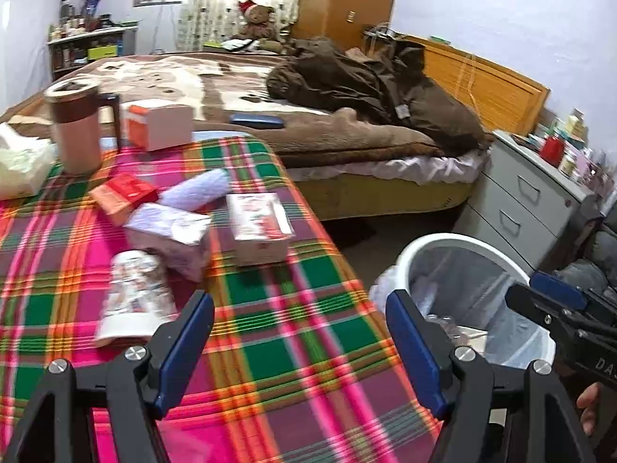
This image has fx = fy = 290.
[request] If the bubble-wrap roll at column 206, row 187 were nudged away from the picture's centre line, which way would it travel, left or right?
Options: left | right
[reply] left
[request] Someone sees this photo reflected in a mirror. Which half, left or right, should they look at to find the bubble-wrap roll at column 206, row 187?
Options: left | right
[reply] right
